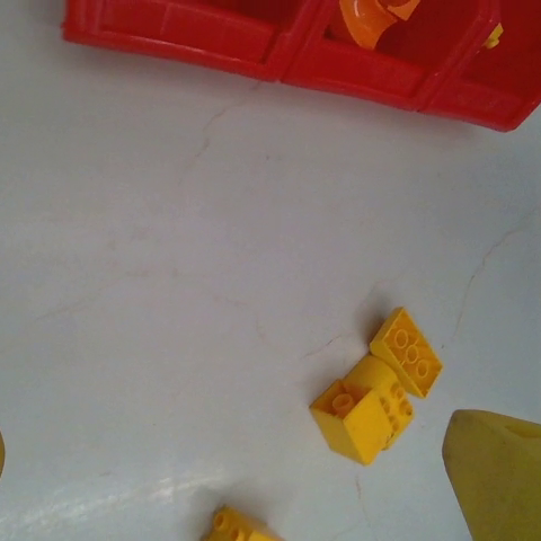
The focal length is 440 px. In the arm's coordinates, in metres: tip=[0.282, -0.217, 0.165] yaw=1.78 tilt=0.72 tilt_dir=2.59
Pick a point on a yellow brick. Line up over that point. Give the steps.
Yellow brick: at (398, 344)
Going straight down, the gripper lands at: (70, 355)
Gap right in the picture ~ 0.217 m
Gap up in the picture ~ -0.009 m, after correcting for the viewing angle (in raw pixels, the point is above the landing spot)
Picture right, in the arm's axes = (cos(yaw), sin(yaw)) = (cos(1.78), sin(1.78)) = (-0.208, 0.978)
Picture up, in the arm's axes = (-sin(yaw), cos(yaw)) = (-0.978, -0.208)
Move = gap right * picture right + gap up * picture up = 0.217 * (-0.208, 0.978) + (-0.009) * (-0.978, -0.208) = (-0.036, 0.214) m
New position = tip + move = (0.282, -0.217) + (-0.036, 0.214) = (0.246, -0.003) m
Length of the move = sqrt((-0.036)**2 + 0.214**2) = 0.217 m
Lined up already (within 0.02 m)? 0.217 >= 0.02, so no
